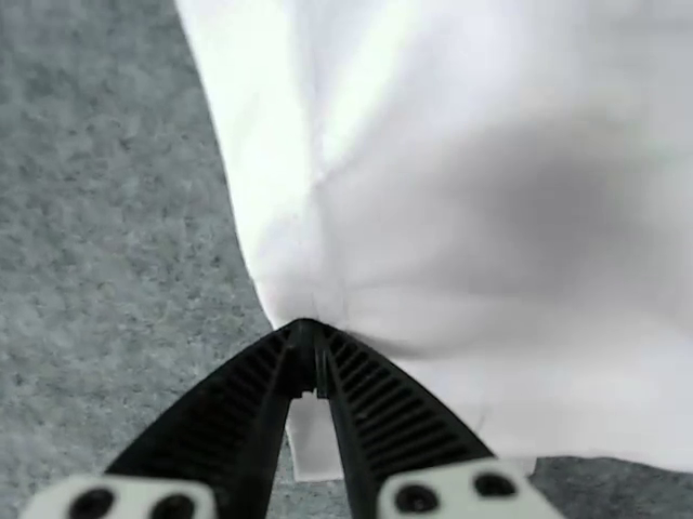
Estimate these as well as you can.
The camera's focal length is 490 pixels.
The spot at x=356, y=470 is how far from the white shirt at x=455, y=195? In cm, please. 5.7
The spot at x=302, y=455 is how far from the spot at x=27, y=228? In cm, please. 9.4
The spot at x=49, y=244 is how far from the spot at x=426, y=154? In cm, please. 8.6
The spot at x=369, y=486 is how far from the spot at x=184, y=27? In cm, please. 8.2
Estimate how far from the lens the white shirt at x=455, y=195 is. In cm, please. 10.3
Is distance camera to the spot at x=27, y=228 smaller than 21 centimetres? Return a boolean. True
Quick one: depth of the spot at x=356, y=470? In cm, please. 8.3
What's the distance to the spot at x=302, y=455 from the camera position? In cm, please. 14.4
